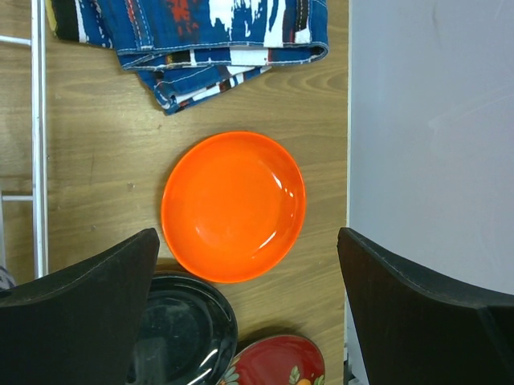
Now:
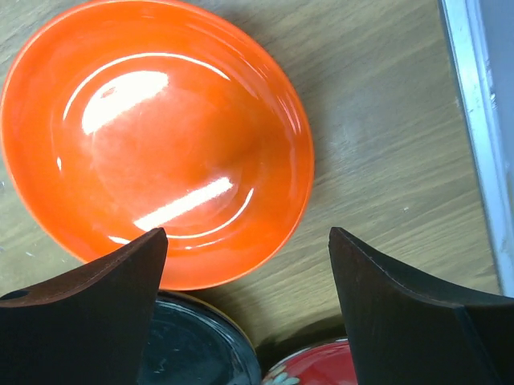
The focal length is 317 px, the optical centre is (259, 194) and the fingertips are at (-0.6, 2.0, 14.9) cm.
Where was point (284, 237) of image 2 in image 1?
[278, 259]
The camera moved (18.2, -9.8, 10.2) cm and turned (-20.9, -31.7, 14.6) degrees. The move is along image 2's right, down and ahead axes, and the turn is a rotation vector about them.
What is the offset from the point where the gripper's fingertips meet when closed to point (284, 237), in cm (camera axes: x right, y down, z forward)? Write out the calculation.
Match in image 1: (278, 259)
Lens distortion: small
Without the rotation = (278, 259) rotated by (20.9, 31.7, -14.6) degrees = (486, 106)
Shift in x = 486 - 284 = 202 px
Pixels from centre = 486 - 259 = 227 px
Depth = (focal length * move right - pixels from centre * move ahead) / shift = (317 * 18.2 - 227 * 10.2) / 202 = (5769.4 - 2315.4) / 202 = 3454 / 202 = 17.1 cm
Right of the camera = (x - centre x) * depth / focal length = (284 - 259) * 17.1 / 317 = 1.3 cm
Down from the camera = (y - centre y) * depth / focal length = (237 - 194) * 17.1 / 317 = 2.3 cm
From the fingertips = (right, down, depth) - fingertips = (1.3, 2.3, 17.1) - (-0.6, 2.0, 14.9) = (1.9, 0.3, 2.2) cm
Between the fingers? no
